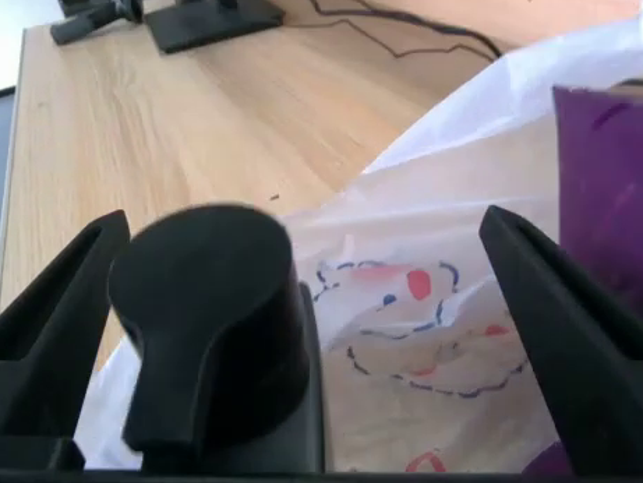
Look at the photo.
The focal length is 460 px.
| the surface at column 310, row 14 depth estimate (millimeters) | 710 |
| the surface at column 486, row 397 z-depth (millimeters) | 168 |
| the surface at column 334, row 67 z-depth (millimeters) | 530 |
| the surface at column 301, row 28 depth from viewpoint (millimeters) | 667 |
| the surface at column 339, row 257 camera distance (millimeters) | 176 |
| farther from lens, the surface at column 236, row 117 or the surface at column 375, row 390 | surface at column 236, row 117 |
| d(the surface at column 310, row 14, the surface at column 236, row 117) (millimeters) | 357 |
